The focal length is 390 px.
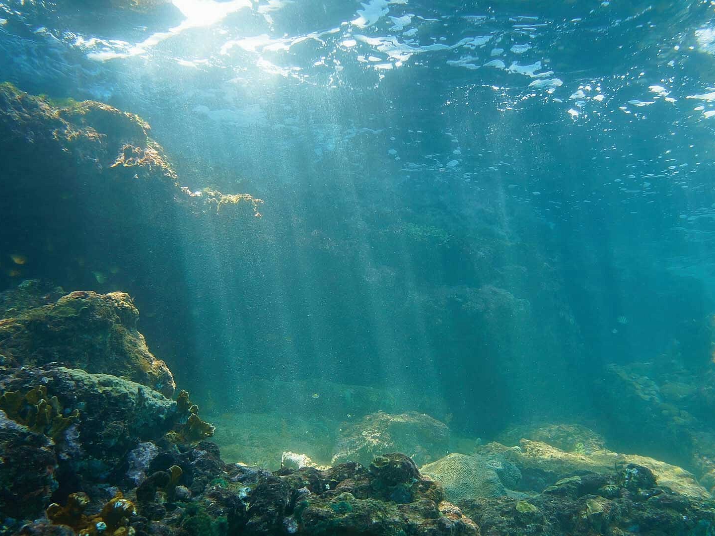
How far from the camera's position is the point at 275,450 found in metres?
10.1

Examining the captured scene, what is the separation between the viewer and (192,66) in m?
14.6

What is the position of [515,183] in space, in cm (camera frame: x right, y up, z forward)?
(832, 440, 1983)

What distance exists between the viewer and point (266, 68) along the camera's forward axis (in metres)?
14.0

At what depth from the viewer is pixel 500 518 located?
5.11m

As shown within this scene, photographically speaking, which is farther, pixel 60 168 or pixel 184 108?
pixel 184 108

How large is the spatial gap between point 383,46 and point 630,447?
18412 mm

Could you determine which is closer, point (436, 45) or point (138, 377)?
point (138, 377)

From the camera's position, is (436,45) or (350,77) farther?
(350,77)

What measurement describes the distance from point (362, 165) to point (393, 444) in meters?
13.7

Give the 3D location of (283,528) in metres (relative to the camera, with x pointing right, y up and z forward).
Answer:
(-0.71, -2.55, 3.84)

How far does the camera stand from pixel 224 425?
1051 centimetres

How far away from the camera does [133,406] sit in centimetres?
538

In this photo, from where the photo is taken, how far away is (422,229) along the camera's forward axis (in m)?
18.8

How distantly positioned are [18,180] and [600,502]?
44.3 feet

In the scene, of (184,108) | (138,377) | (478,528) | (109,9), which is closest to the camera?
(478,528)

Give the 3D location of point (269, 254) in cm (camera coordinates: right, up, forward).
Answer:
(-283, 43, 1281)

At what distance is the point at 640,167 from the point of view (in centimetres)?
1640

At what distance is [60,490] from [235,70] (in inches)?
555

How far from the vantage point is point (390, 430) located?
11.4 meters

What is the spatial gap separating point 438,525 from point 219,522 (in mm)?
2154

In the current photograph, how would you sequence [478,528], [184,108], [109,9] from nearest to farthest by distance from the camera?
[478,528] → [109,9] → [184,108]

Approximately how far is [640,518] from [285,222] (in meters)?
11.6
